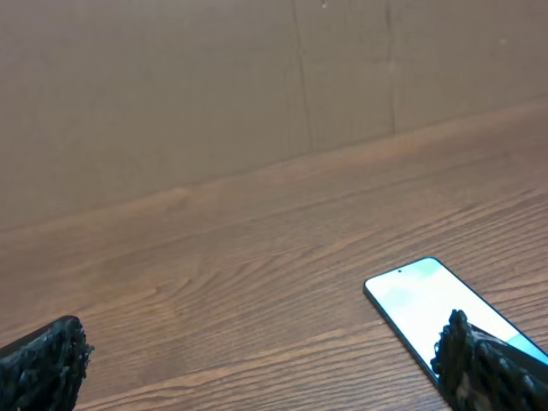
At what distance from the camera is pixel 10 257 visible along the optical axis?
0.523 meters

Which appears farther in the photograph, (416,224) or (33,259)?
(33,259)

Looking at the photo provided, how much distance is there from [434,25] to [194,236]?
19.46 inches

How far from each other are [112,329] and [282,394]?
18.8 centimetres

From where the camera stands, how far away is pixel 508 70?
2.105 ft

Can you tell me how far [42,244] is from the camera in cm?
54.0

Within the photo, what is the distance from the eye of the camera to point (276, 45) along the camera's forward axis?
0.556 m

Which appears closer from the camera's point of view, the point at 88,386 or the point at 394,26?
the point at 88,386

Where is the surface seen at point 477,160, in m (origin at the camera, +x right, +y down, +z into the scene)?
(0.281, -0.062, 0.513)

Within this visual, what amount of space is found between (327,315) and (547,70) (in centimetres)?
64.2

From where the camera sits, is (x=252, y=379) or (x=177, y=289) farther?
(x=177, y=289)

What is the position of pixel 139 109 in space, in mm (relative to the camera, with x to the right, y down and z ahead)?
(-204, -147, 560)

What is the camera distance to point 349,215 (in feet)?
1.495

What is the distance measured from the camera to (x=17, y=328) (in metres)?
0.385

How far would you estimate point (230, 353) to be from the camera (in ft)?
1.012

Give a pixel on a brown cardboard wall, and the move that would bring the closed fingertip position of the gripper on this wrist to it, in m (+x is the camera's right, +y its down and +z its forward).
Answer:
(244, 79), offset (-0.043, -0.228, 0.474)

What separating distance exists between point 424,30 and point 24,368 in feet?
2.184

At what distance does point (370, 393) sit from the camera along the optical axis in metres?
0.257
